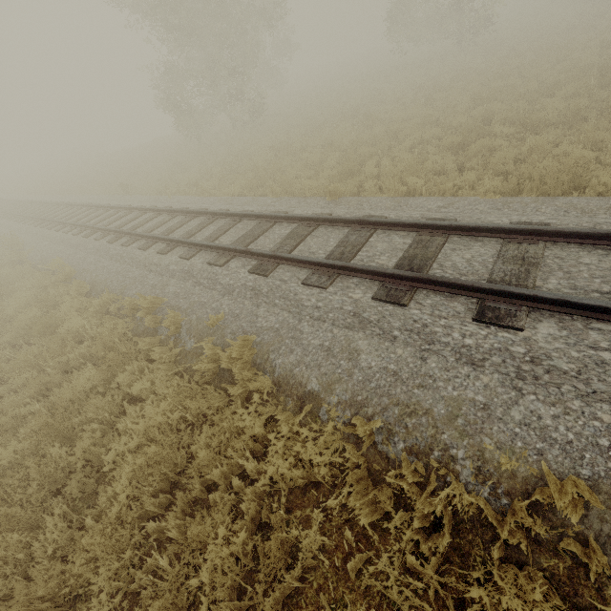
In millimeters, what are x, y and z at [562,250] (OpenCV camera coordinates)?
(3734, -797, 4434)

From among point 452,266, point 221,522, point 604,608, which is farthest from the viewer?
point 452,266

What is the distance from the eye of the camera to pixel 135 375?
18.1 ft

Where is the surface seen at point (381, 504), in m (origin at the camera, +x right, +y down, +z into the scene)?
(0.72, 1.88, 2.89)

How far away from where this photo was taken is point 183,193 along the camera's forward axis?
13.1 m

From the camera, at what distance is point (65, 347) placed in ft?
21.3

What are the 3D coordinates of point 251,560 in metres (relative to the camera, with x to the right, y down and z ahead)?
(-0.56, 2.65, 3.17)

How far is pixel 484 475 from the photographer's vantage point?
2.94 metres

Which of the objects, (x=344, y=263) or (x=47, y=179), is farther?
(x=47, y=179)

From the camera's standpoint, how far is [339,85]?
89.5ft

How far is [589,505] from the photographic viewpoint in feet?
8.25

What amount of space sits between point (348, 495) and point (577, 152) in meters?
8.68

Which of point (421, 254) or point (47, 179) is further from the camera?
point (47, 179)

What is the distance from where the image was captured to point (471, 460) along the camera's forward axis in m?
2.90

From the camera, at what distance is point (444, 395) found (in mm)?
3418

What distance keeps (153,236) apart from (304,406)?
23.7ft

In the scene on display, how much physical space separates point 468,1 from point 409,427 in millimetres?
29241

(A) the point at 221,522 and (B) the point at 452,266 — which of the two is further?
(B) the point at 452,266

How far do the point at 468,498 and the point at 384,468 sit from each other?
0.89m

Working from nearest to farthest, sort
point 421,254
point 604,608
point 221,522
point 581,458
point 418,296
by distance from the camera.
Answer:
point 604,608 < point 581,458 < point 221,522 < point 418,296 < point 421,254

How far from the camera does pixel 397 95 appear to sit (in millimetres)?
17062
